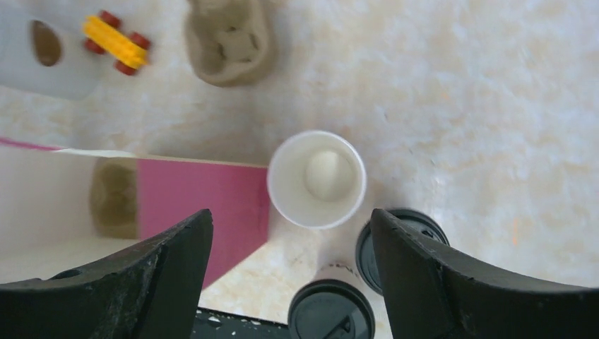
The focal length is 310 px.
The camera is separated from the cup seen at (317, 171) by 42.1 cm.
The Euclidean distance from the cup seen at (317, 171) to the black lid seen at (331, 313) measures 18.5 cm.
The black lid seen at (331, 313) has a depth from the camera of 30.3 cm.
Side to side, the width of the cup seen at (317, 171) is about 8.9 cm.
